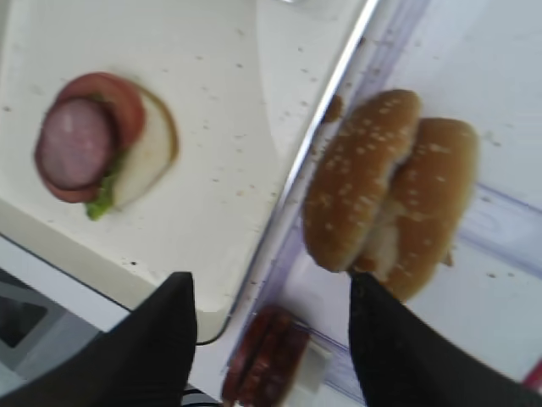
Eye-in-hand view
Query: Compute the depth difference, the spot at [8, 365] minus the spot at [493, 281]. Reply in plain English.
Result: It's 255 mm deeper.
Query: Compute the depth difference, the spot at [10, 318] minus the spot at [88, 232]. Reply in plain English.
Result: It's 197 mm deeper.
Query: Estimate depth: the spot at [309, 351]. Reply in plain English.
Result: About 273 mm.
